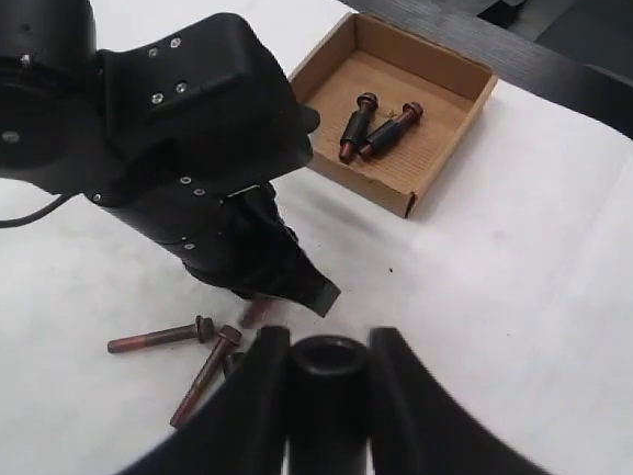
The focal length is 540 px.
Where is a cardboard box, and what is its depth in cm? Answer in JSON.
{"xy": [366, 55], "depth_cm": 54.2}
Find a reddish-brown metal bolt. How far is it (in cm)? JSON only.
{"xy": [227, 337], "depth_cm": 38.6}
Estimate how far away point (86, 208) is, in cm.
45.0
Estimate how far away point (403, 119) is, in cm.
48.3
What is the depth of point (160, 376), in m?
0.384
